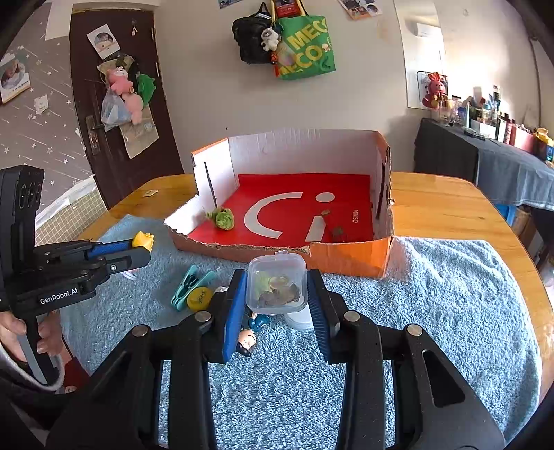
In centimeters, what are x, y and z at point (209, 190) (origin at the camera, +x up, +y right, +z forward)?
(5.2, -11.4, 35.4)

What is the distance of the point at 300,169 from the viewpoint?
14.75 inches

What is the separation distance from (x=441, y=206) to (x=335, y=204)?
7.79 inches

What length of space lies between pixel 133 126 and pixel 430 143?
1821 mm

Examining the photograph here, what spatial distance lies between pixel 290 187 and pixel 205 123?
1.349 metres

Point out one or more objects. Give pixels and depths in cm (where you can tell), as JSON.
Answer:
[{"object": "blue towel", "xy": [433, 294], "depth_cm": 16.1}, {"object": "green tote bag", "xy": [305, 48], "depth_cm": 82.6}, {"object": "clear plastic box", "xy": [277, 282]}, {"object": "yellow disc", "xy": [200, 298], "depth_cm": 19.6}]

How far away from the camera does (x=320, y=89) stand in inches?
42.10

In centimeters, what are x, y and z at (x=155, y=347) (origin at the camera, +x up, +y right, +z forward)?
(-4.7, -4.5, 6.1)

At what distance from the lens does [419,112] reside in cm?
94.1

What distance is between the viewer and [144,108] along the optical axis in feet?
3.834

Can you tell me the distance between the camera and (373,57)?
2.787ft

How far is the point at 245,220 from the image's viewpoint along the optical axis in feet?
1.065

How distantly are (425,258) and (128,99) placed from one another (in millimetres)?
1595

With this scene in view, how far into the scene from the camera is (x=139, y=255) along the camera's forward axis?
15.8 cm

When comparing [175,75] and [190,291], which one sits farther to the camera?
[175,75]

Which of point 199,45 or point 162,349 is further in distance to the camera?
point 199,45

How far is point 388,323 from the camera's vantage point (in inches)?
6.01
